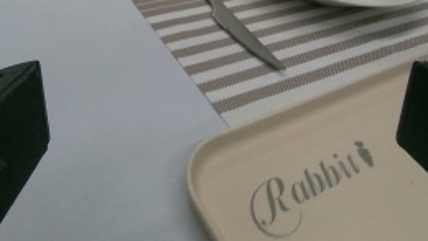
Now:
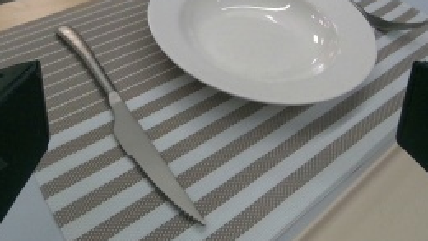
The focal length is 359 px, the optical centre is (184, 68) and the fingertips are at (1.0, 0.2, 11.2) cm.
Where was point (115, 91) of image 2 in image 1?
out of view
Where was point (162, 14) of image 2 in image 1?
out of view
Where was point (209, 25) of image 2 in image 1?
out of view
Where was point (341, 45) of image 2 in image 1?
out of view
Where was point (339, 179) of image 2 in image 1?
[394, 66]
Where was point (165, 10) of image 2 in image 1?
out of view
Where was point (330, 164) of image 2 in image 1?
[385, 56]
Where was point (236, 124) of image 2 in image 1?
[310, 25]
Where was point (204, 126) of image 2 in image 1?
[285, 22]
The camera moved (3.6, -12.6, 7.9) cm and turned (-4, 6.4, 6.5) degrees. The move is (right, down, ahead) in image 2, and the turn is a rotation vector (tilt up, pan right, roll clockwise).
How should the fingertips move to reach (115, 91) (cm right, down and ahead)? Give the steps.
In image 1: out of view, so can't triangulate
Depth by eye ~ 30.1 cm
Right of the camera = (x - centre x) * depth / focal length = (115 - 184) * 30.1 / 359 = -5.8 cm
Down from the camera = (y - centre y) * depth / focal length = (91 - 68) * 30.1 / 359 = 1.9 cm
From the fingertips = (right, down, depth) - fingertips = (-5.8, 1.9, 30.1) - (1.0, 0.2, 11.2) = (-6.8, 1.7, 18.9) cm
Between the fingers? no
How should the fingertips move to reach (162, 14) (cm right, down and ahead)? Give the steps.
In image 1: out of view, so can't triangulate
Depth by eye ~ 33.5 cm
Right of the camera = (x - centre x) * depth / focal length = (162 - 184) * 33.5 / 359 = -2.1 cm
Down from the camera = (y - centre y) * depth / focal length = (14 - 68) * 33.5 / 359 = -5.0 cm
From the fingertips = (right, down, depth) - fingertips = (-2.1, -5.0, 33.5) - (1.0, 0.2, 11.2) = (-3.1, -5.2, 22.3) cm
Between the fingers? no
